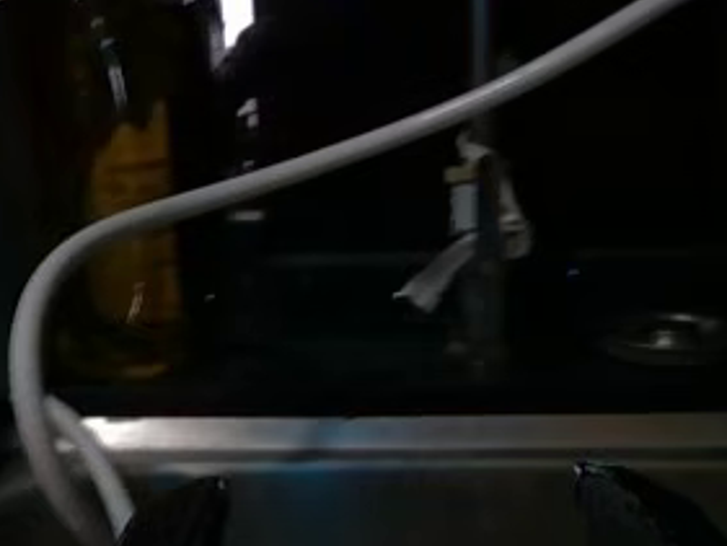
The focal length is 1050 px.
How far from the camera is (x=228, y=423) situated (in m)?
0.573

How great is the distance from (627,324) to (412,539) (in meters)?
0.179

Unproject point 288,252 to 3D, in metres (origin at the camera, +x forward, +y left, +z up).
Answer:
(0.646, 0.046, 0.013)

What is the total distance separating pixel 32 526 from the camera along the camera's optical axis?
521 millimetres

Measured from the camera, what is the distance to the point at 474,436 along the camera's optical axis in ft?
1.845

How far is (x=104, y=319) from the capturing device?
616 millimetres

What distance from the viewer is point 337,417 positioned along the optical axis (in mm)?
573

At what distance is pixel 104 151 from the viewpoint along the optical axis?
59.3cm

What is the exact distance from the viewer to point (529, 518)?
0.557 meters

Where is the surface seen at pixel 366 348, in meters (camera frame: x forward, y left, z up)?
(0.631, -0.001, -0.045)

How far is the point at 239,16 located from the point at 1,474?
297 millimetres

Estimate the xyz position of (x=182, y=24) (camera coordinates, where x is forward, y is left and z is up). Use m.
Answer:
(0.624, 0.106, 0.145)

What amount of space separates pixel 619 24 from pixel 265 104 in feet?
0.791

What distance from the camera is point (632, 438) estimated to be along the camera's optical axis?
1.821 ft

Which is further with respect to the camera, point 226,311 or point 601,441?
point 226,311

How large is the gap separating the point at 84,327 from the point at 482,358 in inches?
9.29

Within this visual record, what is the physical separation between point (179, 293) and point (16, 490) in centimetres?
14.8

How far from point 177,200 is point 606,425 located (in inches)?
10.02

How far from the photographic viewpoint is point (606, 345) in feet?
1.996
